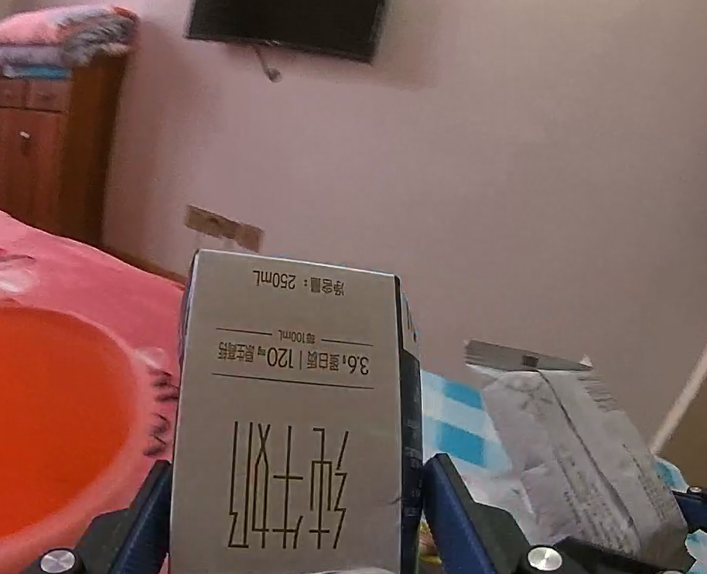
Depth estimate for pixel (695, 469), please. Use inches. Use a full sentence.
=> Pixel (695, 469) is at a depth of 43.7 inches.
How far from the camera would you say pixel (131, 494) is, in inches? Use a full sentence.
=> Pixel (131, 494) sits 6.5 inches from the camera.
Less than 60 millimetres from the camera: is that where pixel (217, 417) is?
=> no
